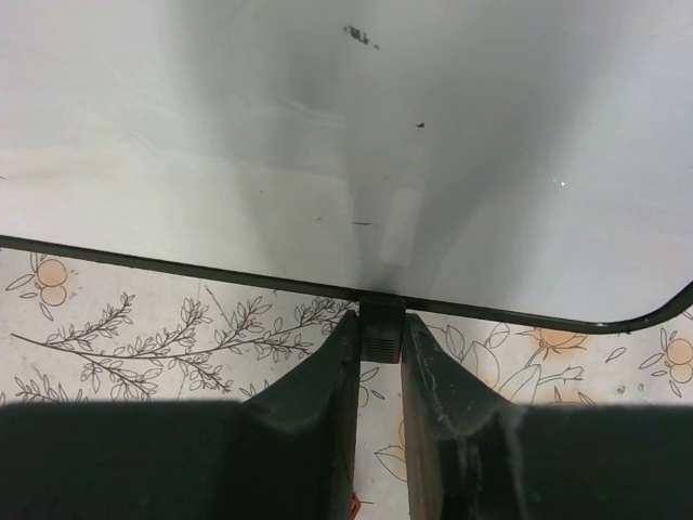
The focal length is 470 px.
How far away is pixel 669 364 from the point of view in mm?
161

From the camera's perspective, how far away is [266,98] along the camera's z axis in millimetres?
84

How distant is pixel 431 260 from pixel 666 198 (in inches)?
2.11

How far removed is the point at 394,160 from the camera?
0.302 ft

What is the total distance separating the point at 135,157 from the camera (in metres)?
0.10

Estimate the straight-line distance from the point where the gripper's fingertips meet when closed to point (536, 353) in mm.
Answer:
60

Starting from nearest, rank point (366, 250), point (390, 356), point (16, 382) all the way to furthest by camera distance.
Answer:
point (366, 250), point (390, 356), point (16, 382)

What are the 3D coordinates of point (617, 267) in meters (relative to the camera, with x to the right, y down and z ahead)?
(0.066, 0.002, 0.109)

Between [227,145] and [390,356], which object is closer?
[227,145]

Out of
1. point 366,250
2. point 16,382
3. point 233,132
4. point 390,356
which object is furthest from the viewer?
point 16,382

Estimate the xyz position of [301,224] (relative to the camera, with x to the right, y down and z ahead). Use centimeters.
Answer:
(-1.1, -0.8, 11.5)

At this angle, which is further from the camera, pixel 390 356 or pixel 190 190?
pixel 390 356

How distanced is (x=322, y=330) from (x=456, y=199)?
85mm

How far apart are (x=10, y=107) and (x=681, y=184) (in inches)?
5.18

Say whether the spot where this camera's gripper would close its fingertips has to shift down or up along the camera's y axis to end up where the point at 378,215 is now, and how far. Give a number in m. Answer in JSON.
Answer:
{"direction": "up", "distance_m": 0.030}

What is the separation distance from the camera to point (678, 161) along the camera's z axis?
8.0 cm

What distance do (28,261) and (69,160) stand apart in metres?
0.09

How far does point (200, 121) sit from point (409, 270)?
0.204ft

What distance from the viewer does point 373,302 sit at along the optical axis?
0.454 ft

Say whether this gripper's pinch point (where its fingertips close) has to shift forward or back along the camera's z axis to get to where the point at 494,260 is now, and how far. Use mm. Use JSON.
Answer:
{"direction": "back", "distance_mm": 33}

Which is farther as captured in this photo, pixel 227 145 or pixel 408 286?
pixel 408 286

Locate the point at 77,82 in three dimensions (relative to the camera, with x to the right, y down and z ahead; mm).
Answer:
(-49, -32, 89)

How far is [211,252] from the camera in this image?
0.435ft

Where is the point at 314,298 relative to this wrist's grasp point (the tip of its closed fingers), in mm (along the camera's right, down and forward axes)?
(-23, -6, 18)

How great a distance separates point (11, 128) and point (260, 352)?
0.10 m

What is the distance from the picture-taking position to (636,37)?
0.06 meters

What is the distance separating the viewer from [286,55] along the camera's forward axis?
0.252 feet
